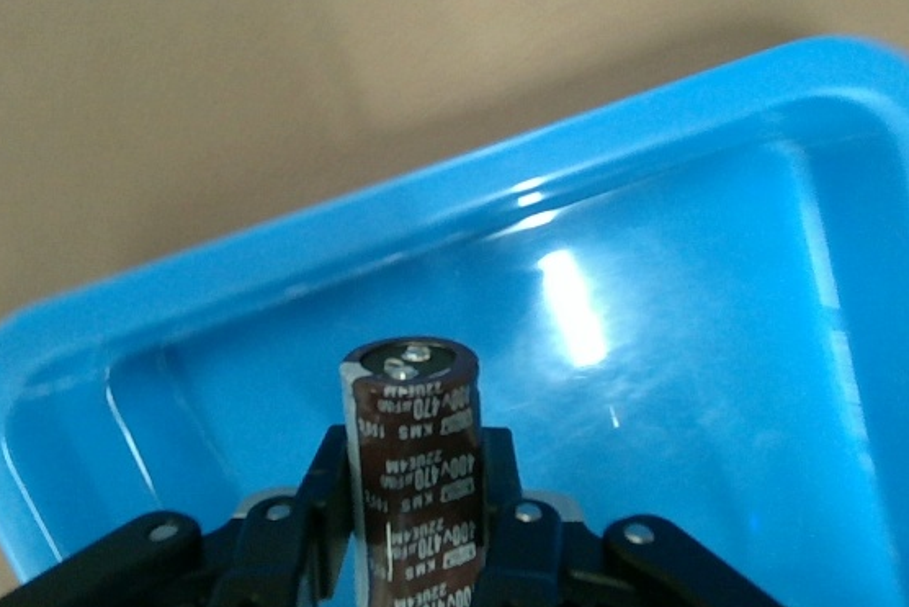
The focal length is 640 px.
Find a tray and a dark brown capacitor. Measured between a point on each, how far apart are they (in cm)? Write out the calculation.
Tray: pixel (422, 174), depth ≈ 14.9 cm
Dark brown capacitor: pixel (407, 468), depth ≈ 12.4 cm
Offset across the image ≈ 6.1 cm
Depth offset = 14.9 - 12.4 = 2.5 cm
Straight-line distance = √(offset across the image² + depth offset²) = √(6.1² + 2.5²) = 6.6 cm
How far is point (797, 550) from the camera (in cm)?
20.7
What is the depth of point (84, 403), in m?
0.175
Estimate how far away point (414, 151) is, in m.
0.180
